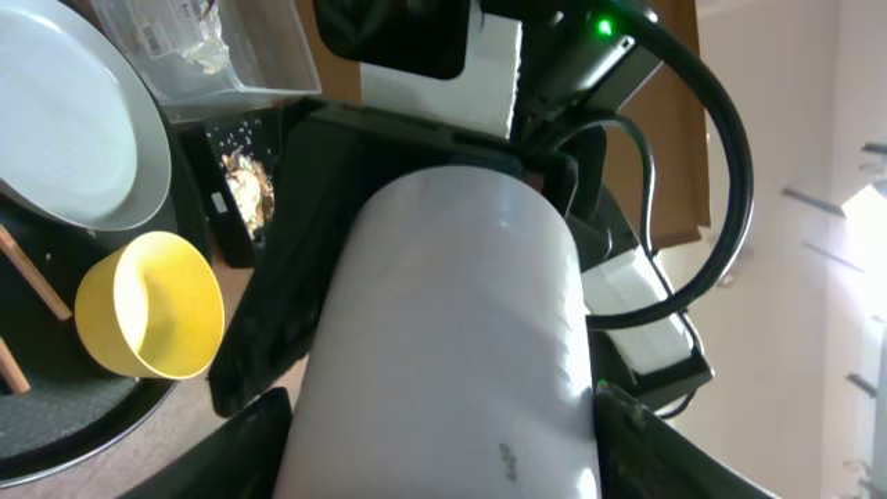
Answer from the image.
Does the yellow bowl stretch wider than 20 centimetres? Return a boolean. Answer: False
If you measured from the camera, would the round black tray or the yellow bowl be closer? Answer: The round black tray.
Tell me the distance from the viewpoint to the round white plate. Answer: About 36.5 centimetres.
